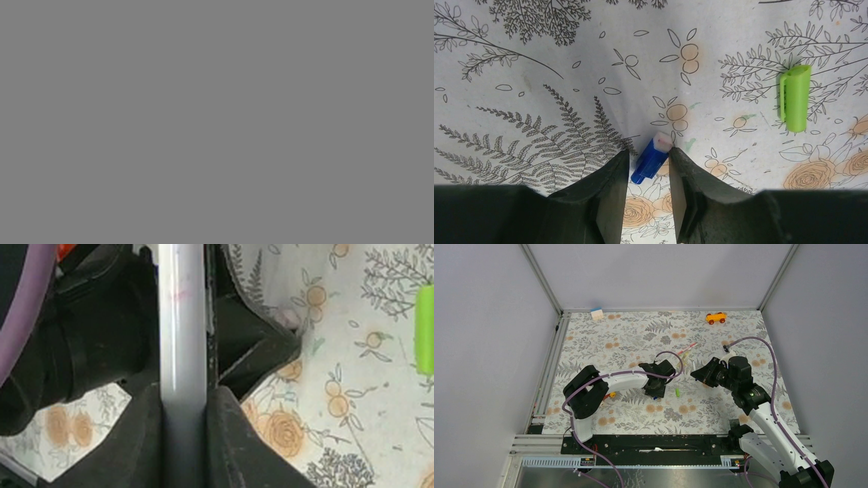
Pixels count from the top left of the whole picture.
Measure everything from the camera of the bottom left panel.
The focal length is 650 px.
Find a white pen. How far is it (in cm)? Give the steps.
Location: (178, 282)
Edge pixels: (159, 355), (208, 355)
Apparent size = 208 - 159 = 49 px
Real size ≈ 1.0 cm
Depth = focal length × real size / apparent size = 650 × 1.0 / 49 = 13.3 cm
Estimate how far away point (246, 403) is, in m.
0.397
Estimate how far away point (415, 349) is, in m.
0.305
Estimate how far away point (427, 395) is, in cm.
30.9
